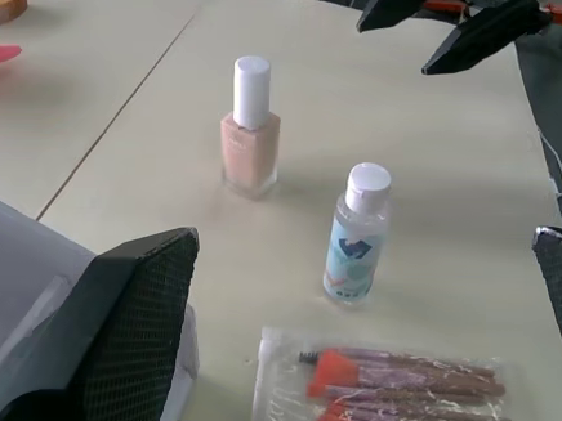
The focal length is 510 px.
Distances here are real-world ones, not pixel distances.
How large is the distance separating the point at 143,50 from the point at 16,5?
159mm

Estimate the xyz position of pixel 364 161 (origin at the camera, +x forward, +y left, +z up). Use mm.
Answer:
(428, -71, 42)

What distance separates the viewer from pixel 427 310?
12.86 inches

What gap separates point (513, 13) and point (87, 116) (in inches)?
13.93

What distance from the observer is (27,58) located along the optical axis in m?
0.520

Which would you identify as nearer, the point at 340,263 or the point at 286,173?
the point at 340,263

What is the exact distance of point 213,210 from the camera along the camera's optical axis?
1.265 ft

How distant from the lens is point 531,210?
0.394 m

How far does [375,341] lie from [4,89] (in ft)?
1.315

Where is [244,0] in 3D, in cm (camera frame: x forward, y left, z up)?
(65.0, 4.7, 27.0)

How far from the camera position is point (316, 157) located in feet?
1.409

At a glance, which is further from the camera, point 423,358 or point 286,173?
point 286,173

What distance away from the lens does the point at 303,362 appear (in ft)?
0.990

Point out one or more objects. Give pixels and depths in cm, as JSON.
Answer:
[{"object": "blue label", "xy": [352, 259], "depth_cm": 30.0}, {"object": "shorter bottle", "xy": [357, 233], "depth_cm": 28.7}]

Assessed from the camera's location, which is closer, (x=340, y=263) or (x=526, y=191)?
(x=340, y=263)

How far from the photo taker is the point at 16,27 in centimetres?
56.3

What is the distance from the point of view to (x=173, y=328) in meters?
0.090

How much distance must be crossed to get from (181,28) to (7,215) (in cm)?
41.8
